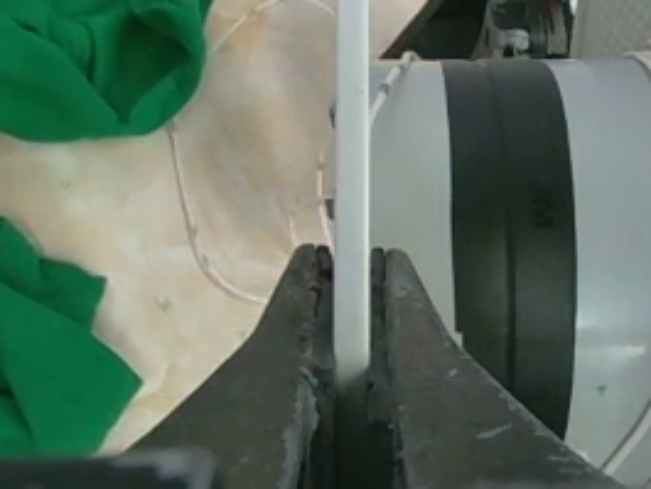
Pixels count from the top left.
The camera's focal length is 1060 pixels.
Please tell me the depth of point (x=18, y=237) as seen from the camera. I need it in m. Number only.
0.404
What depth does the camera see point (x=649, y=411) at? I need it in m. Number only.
0.164
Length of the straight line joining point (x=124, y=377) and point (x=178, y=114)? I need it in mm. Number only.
127
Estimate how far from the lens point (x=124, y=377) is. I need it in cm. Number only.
39.4
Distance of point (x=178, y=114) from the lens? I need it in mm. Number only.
465
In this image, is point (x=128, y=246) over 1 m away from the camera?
No.
